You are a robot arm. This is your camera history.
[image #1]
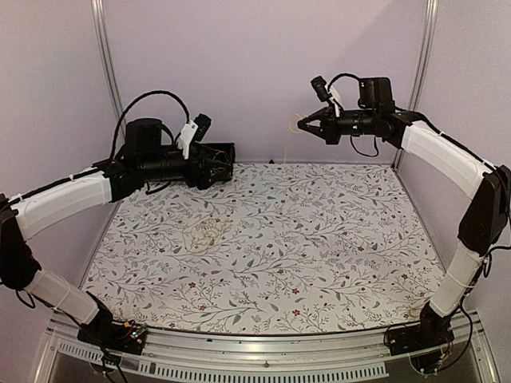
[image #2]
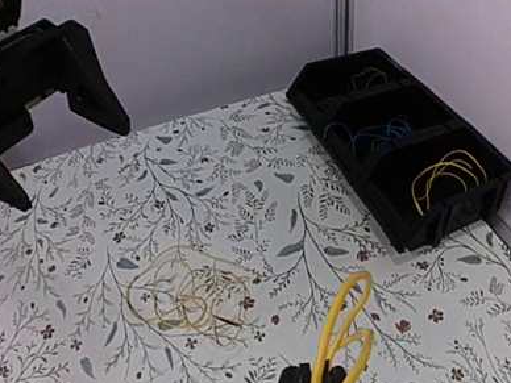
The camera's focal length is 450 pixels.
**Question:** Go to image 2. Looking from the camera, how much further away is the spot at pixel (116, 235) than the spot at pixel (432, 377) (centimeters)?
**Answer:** 19.1 cm

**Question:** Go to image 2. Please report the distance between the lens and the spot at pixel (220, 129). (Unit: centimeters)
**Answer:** 74.1 cm

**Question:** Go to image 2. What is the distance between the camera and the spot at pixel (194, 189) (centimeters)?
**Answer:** 64.9 cm

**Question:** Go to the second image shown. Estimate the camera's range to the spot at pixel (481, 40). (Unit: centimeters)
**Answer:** 48.8 cm

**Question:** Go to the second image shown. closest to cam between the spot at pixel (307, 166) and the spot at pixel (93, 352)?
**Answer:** the spot at pixel (93, 352)

